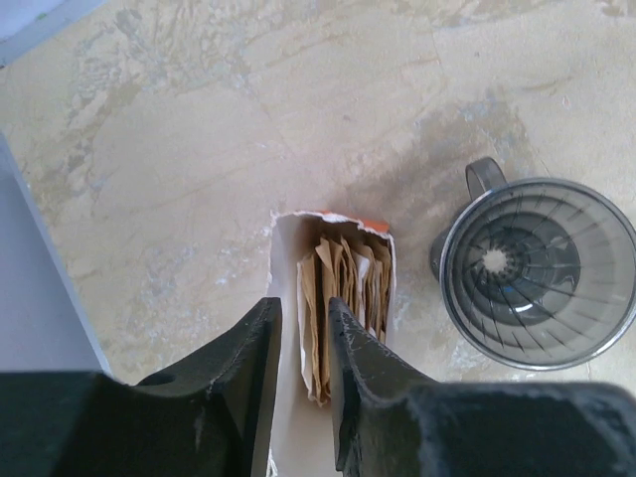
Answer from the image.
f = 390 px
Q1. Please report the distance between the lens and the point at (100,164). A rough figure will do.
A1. In camera coordinates, the point at (100,164) has a depth of 0.33 m.

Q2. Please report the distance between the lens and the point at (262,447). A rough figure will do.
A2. In camera coordinates, the point at (262,447) has a depth of 0.11 m.

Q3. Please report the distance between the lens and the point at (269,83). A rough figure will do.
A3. In camera coordinates, the point at (269,83) has a depth of 0.31 m.

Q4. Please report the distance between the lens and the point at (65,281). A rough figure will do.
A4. In camera coordinates, the point at (65,281) has a depth of 0.34 m.

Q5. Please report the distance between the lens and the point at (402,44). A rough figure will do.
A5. In camera coordinates, the point at (402,44) has a depth of 0.29 m.

